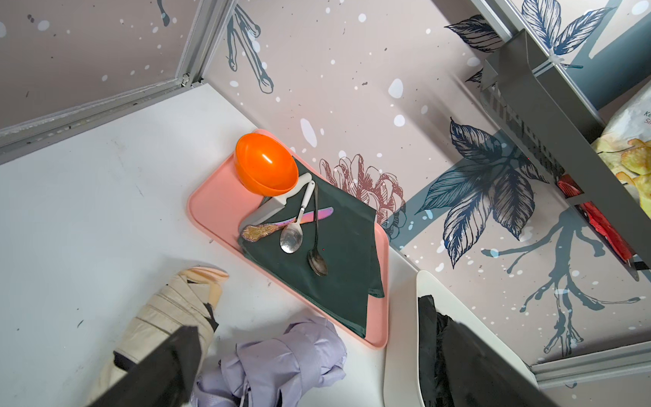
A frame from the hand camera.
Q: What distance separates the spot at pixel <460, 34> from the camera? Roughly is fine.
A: 43 centimeters
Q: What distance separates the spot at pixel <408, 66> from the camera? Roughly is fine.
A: 47 centimeters
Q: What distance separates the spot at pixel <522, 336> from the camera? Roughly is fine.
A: 79 centimeters
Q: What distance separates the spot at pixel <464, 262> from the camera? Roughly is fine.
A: 69 centimeters
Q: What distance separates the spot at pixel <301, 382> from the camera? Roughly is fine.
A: 27 centimeters
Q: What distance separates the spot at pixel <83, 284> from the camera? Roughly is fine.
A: 25 centimeters
